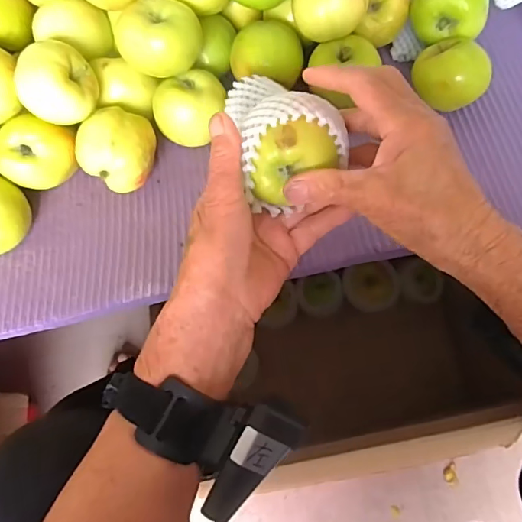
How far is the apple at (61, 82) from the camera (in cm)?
36.3
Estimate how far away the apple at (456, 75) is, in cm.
40.3
